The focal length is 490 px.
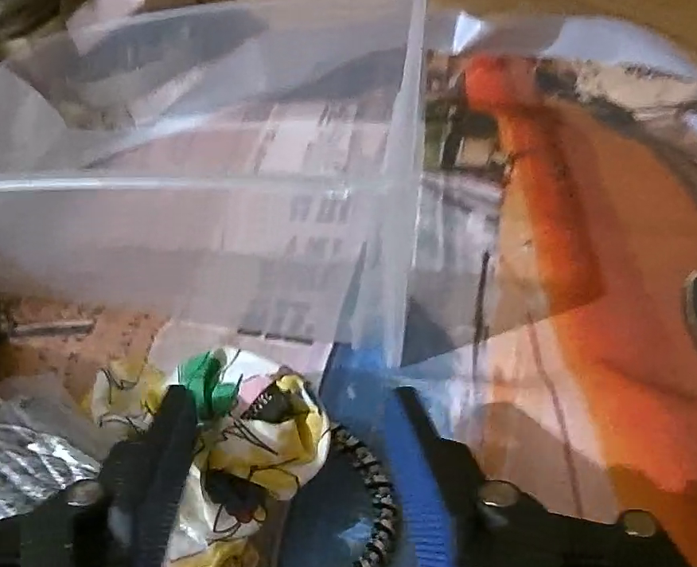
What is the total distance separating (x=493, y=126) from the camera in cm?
26.4

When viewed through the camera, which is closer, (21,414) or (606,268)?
(21,414)

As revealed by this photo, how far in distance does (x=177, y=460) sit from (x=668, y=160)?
28.5cm

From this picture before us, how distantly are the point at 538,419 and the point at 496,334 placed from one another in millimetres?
38

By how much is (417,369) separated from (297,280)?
51mm

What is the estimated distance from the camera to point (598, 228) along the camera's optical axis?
202 millimetres

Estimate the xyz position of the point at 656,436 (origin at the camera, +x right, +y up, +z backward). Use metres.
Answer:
(0.102, -0.048, -0.131)

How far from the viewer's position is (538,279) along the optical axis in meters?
0.19

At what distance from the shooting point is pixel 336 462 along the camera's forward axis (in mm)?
136

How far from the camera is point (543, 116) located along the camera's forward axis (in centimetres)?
27.5

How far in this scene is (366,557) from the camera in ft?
0.37

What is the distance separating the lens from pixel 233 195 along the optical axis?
0.396 feet

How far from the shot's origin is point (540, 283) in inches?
7.27

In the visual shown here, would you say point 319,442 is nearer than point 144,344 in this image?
Yes

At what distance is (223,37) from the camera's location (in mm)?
246

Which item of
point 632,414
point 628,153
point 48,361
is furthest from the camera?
point 628,153

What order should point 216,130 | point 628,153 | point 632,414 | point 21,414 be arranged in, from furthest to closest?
1. point 216,130
2. point 628,153
3. point 632,414
4. point 21,414

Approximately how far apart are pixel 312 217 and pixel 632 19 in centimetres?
30.5

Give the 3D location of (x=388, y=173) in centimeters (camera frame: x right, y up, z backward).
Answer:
(1.0, 2.6, -11.4)

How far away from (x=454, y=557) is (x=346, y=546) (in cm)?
6.1

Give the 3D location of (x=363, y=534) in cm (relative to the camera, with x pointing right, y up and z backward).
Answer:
(0.6, -6.8, -12.2)

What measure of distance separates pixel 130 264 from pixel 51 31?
0.842 feet
